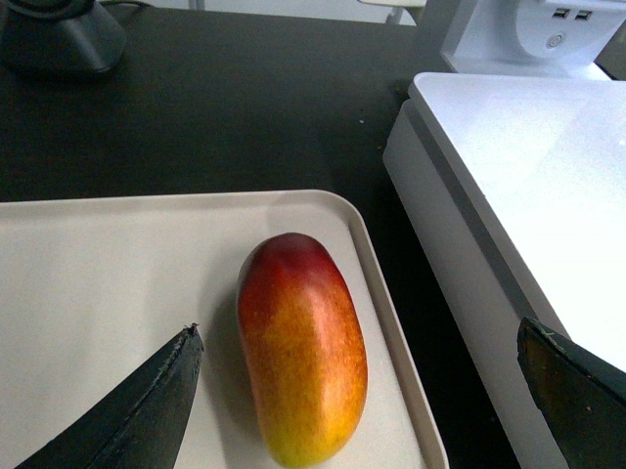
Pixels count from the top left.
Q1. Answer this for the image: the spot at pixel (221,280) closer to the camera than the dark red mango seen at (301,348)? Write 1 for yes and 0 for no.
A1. 0

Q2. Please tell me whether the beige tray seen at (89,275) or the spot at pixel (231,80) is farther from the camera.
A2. The spot at pixel (231,80) is farther.

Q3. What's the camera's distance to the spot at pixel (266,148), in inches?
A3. It's about 13 inches away.

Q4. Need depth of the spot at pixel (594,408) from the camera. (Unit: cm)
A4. 8 centimeters.

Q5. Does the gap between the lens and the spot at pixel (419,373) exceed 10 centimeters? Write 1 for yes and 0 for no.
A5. 1

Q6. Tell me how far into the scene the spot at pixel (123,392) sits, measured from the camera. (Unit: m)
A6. 0.07 meters.

